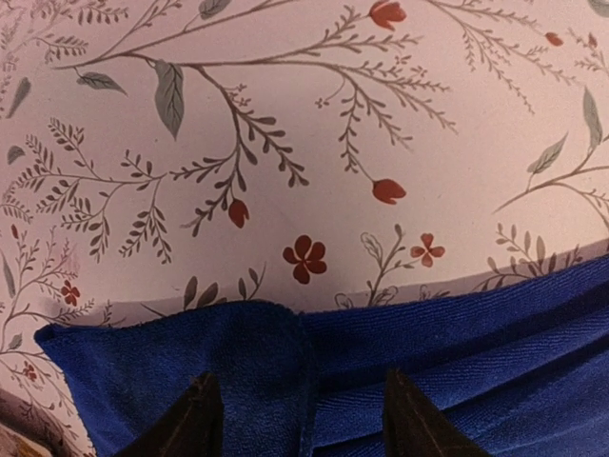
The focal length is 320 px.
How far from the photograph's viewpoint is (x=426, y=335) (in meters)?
0.109

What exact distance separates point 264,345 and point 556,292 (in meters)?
0.118

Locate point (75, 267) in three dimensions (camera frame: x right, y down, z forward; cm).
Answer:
(-11.6, 2.2, 13.8)

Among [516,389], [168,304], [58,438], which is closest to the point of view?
[516,389]

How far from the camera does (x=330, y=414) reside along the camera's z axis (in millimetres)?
108

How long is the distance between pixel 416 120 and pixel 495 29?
6.0 cm

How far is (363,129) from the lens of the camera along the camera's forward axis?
0.115 meters

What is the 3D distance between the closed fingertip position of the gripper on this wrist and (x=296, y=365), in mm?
20

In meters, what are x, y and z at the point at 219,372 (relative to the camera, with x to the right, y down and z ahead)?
(-0.032, 0.057, 0.114)

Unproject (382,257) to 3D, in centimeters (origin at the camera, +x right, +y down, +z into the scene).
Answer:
(2.9, 1.2, 11.6)

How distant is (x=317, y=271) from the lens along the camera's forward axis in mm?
120

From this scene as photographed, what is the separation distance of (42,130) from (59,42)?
0.187 feet

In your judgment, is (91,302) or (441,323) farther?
(91,302)

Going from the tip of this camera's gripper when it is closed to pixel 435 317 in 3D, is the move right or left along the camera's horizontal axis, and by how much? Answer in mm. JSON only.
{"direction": "right", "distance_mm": 48}

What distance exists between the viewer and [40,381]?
0.492 ft

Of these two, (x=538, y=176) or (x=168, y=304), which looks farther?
(x=168, y=304)

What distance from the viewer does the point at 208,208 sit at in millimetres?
125

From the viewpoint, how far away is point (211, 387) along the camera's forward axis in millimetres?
85

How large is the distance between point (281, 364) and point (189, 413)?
0.050 meters

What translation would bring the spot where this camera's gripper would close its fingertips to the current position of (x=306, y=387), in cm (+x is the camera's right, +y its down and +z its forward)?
(0.2, 0.9, 1.6)

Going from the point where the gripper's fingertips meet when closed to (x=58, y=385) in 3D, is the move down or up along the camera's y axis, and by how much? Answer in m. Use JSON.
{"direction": "down", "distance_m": 0.049}

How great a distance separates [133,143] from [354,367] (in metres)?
0.133

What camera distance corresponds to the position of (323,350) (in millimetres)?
116

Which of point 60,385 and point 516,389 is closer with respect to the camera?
point 516,389

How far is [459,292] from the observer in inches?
4.40

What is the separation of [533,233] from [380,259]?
65 mm

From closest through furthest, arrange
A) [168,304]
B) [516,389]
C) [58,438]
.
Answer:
[516,389], [168,304], [58,438]
